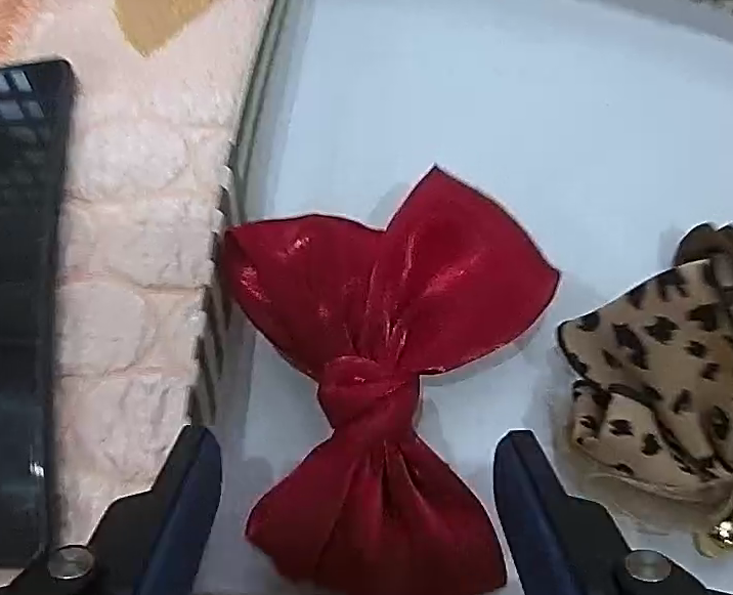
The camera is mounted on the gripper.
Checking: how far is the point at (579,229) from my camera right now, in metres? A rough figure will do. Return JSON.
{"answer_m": 0.19}
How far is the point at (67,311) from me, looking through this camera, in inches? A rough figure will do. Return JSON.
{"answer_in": 6}
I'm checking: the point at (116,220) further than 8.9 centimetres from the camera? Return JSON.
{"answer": true}
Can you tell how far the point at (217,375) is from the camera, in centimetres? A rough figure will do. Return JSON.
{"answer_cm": 14}
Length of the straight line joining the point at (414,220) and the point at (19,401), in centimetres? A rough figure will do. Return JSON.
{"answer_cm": 11}
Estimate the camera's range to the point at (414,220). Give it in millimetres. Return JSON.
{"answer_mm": 154}
